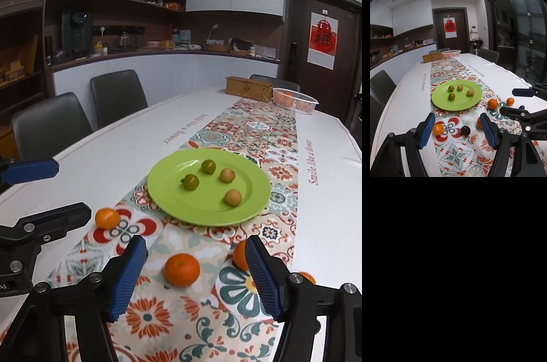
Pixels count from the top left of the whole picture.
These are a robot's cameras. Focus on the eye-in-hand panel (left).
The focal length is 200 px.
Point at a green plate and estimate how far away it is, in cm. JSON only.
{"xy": [244, 203], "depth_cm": 31.7}
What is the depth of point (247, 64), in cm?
167.0
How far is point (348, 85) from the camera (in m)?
1.595
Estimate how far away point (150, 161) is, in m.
0.430
